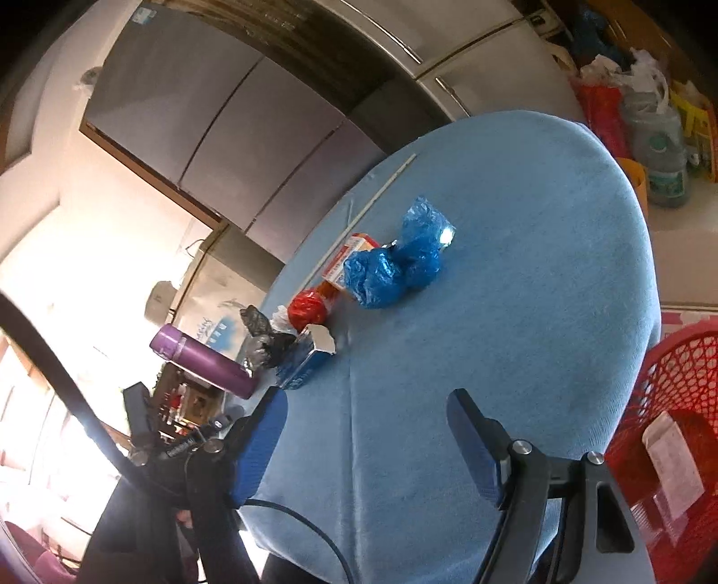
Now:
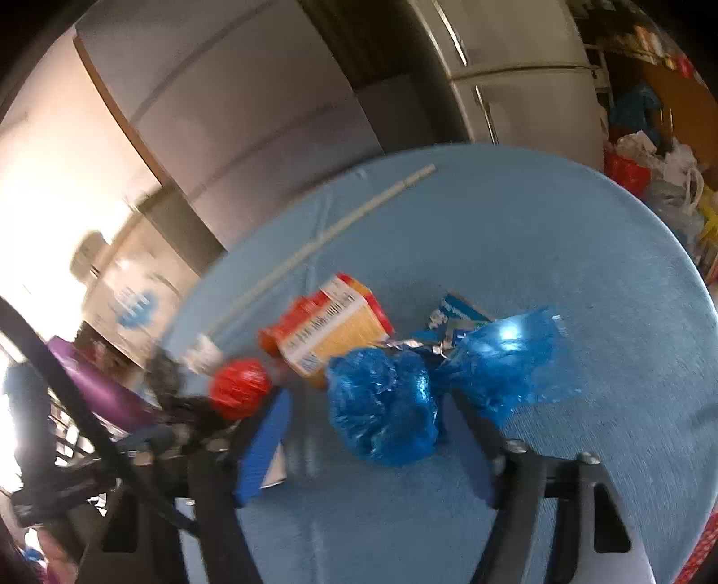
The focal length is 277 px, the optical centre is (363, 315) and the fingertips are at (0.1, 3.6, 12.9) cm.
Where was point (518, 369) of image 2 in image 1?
[433, 233]
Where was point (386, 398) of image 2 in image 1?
[364, 263]
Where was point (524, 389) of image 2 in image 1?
[435, 244]
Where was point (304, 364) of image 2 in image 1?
[339, 282]
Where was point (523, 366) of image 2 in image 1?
[435, 231]
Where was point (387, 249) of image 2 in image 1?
[387, 217]
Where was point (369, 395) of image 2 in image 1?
[356, 262]
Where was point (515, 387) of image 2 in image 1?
[434, 244]
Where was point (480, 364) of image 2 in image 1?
[413, 238]
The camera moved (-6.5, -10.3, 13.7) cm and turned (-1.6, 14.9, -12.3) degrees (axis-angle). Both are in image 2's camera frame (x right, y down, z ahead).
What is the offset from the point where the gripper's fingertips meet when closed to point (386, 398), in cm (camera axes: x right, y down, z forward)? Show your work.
In image 1: (364, 263)
Lens distortion: small
Corrected for the turn = (364, 263) rotated by (1.6, -14.9, 12.3) degrees = (303, 247)
Disparity in y = 247 - 398 = -151 px
Pixels from centre = 247 - 315 = -68 px
Depth = (focal length * move down - pixels from centre * move ahead) / disparity = (277 * (-10.3) - (-68) * 13.7) / (-151) = (-2853.1 - (-931.6)) / (-151) = -1921.5 / (-151) = 12.7 cm
Right of the camera ~ 1.1 cm
Down from the camera ~ 4.0 cm
Offset = (right, down, depth) - fingertips = (1.1, 4.0, 12.7) - (0.1, 3.6, 12.9) = (1.0, 0.4, -0.2) cm
Between the fingers? yes
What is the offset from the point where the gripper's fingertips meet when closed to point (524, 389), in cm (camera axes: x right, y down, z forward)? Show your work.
In image 1: (435, 244)
Lens distortion: too large to triangulate
Estimated depth ~ 12.2 cm
Right of the camera ~ 8.4 cm
Down from the camera ~ 3.8 cm
Offset = (right, down, depth) - fingertips = (8.4, 3.8, 12.2) - (0.1, 3.6, 12.9) = (8.3, 0.2, -0.7) cm
Between the fingers? no
